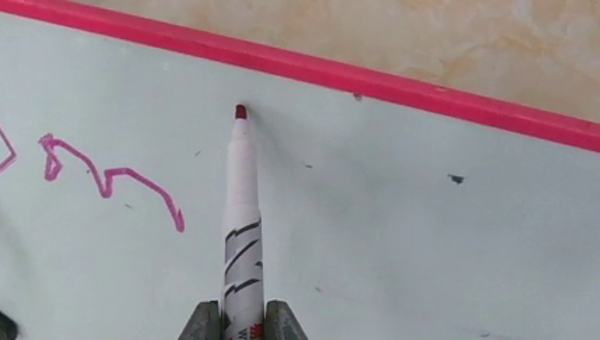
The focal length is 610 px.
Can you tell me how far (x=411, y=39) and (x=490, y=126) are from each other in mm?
250

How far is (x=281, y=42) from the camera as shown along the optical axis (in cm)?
41.0

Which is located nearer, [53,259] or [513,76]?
[53,259]

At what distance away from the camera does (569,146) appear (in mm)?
167

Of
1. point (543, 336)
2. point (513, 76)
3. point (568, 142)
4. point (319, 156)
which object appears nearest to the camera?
point (568, 142)

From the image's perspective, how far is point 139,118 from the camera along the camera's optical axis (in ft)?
0.63

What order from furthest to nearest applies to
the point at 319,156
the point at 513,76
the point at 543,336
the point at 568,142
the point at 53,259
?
the point at 513,76 → the point at 53,259 → the point at 543,336 → the point at 319,156 → the point at 568,142

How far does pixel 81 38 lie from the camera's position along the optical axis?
7.02 inches

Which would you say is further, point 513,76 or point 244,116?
point 513,76

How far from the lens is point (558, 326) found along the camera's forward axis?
0.21m

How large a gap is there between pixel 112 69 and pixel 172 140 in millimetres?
28

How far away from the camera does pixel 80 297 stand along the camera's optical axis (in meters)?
0.25

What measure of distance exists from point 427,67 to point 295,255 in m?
0.23

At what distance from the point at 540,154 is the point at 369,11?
0.861 ft

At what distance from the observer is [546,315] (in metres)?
0.20

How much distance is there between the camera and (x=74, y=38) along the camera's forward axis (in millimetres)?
179

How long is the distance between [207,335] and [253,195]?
4.6 cm

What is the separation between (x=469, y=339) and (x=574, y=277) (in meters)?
0.05

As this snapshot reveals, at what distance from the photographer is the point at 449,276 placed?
204 millimetres

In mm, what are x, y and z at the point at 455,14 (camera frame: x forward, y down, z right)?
(410, -100, 100)

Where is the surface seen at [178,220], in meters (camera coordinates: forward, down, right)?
(0.215, 0.018, -0.044)

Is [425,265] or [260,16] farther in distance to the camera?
[260,16]

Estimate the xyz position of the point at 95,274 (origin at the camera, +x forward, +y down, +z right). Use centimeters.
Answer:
(24.1, 4.3, -8.4)
